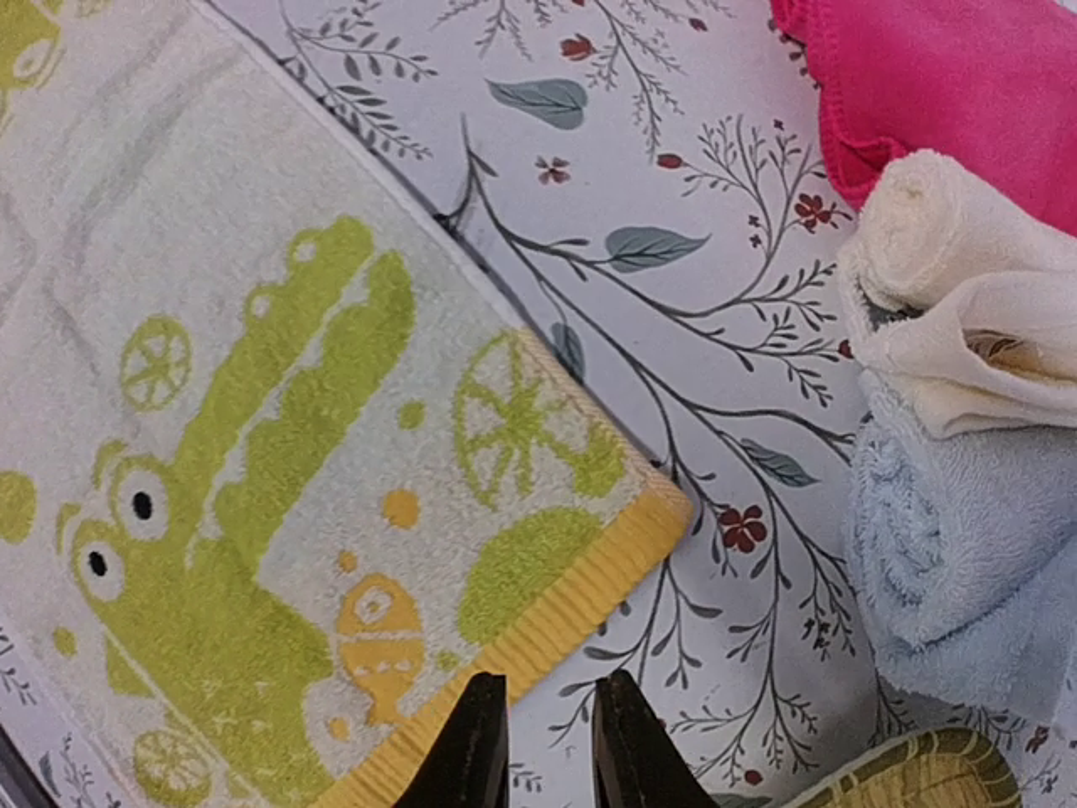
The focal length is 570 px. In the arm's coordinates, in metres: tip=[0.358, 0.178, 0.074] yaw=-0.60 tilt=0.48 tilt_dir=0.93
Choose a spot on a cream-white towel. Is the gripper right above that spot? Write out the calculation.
Cream-white towel: at (981, 310)
Going straight down, the gripper lands at: (542, 588)
Offset right in the picture ≈ 0.103 m
Offset up in the picture ≈ 0.071 m
Picture right, in the arm's axes = (cos(yaw), sin(yaw)) = (cos(-0.60), sin(-0.60)) = (0.825, -0.565)
Picture up, in the arm's axes = (-sin(yaw), cos(yaw)) = (0.565, 0.825)
Move = offset right × picture right + offset up × picture up = 0.103 × (0.825, -0.565) + 0.071 × (0.565, 0.825) = (0.125, 0.000) m
Target = tip + move = (0.358, 0.178) + (0.125, 0.000) = (0.483, 0.178) m
Distance to move = √(0.125² + 0.000²) = 0.125 m
Lined up (within 0.02 m)? 0.125 ≥ 0.02, so no
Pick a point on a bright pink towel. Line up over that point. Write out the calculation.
Bright pink towel: at (970, 79)
Going straight down, the gripper lands at: (542, 588)
Offset right in the picture ≈ 0.143 m
Offset up in the picture ≈ 0.155 m
Picture right, in the arm's axes = (cos(yaw), sin(yaw)) = (cos(-0.60), sin(-0.60)) = (0.825, -0.565)
Picture up, in the arm's axes = (-sin(yaw), cos(yaw)) = (0.565, 0.825)
Move = offset right × picture right + offset up × picture up = 0.143 × (0.825, -0.565) + 0.155 × (0.565, 0.825) = (0.206, 0.047) m
Target = tip + move = (0.358, 0.178) + (0.206, 0.047) = (0.564, 0.225) m
Distance to move = √(0.206² + 0.047²) = 0.211 m
Already lined up (within 0.02 m)? 0.211 ≥ 0.02, so no
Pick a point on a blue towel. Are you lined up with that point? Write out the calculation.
Blue towel: at (963, 522)
Going straight down, the gripper lands at: (542, 588)
Offset right in the picture ≈ 0.099 m
Offset up in the picture ≈ 0.022 m
Picture right, in the arm's axes = (cos(yaw), sin(yaw)) = (cos(-0.60), sin(-0.60)) = (0.825, -0.565)
Picture up, in the arm's axes = (-sin(yaw), cos(yaw)) = (0.565, 0.825)
Move = offset right × picture right + offset up × picture up = 0.099 × (0.825, -0.565) + 0.022 × (0.565, 0.825) = (0.094, -0.038) m
Target = tip + move = (0.358, 0.178) + (0.094, -0.038) = (0.452, 0.140) m
Distance to move = √(0.094² + (-0.038)²) = 0.101 m
Lined up (within 0.02 m)? 0.101 ≥ 0.02, so no
